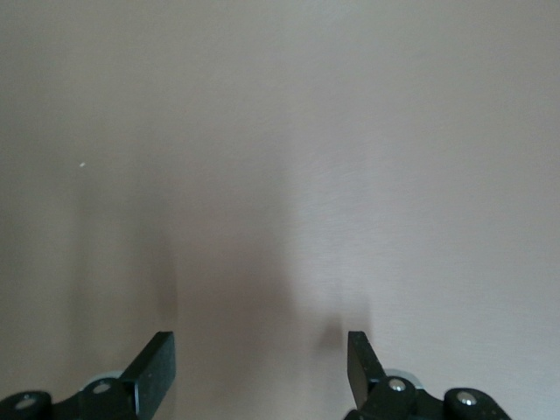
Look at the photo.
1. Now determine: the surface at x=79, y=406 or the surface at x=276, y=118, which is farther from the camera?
surface at x=276, y=118
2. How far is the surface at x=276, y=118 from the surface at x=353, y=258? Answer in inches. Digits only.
3.2
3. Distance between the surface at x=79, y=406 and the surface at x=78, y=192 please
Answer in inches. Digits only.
4.0
